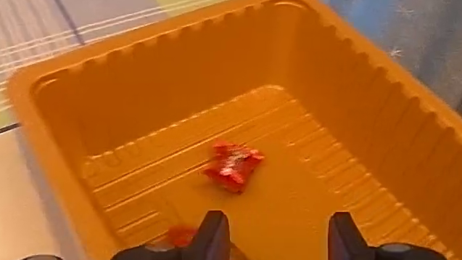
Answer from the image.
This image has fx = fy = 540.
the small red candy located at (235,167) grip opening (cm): 3
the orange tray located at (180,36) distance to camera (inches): 13
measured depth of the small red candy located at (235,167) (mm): 313
